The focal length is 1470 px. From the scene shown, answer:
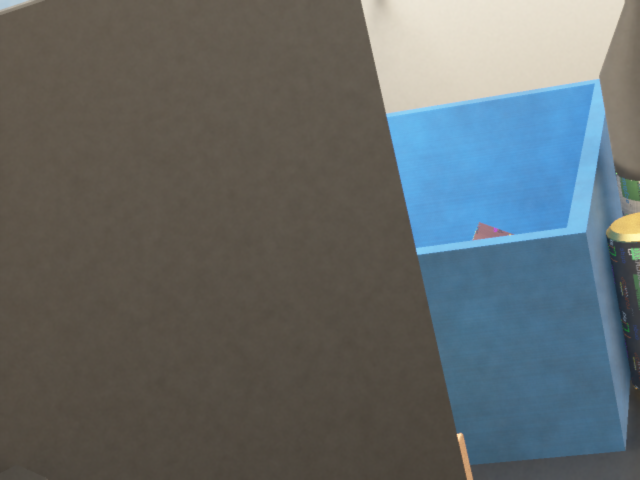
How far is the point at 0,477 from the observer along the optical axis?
58.4cm

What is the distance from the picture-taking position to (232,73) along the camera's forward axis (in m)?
0.642

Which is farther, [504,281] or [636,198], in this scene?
[636,198]

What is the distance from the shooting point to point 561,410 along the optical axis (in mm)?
1056

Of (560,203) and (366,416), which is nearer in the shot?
(366,416)

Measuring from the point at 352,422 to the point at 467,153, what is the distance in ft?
2.395

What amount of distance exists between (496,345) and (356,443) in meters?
0.354

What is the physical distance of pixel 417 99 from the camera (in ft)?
7.044

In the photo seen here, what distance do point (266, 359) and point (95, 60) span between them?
0.530 feet

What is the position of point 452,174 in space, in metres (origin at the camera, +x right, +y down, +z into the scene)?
(0.128, -0.063, 1.419)

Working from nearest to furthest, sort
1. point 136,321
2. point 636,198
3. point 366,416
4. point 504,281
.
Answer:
point 136,321
point 366,416
point 504,281
point 636,198

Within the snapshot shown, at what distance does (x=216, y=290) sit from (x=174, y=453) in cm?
7.4

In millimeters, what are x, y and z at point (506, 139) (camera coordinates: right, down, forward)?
(177, -95, 1394)

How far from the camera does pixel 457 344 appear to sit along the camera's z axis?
1055 millimetres

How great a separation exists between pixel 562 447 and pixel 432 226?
1.365 feet

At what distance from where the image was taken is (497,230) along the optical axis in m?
1.281

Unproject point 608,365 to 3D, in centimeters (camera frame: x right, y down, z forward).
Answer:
(20.3, 8.8, 103.5)

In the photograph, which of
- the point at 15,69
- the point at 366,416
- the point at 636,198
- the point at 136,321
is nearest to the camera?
the point at 15,69

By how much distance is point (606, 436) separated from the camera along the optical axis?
3.463 ft

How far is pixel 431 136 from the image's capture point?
1.410 metres

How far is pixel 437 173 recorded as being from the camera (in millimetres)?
1422

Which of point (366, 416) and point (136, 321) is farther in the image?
point (366, 416)

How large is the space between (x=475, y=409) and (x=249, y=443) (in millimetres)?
428
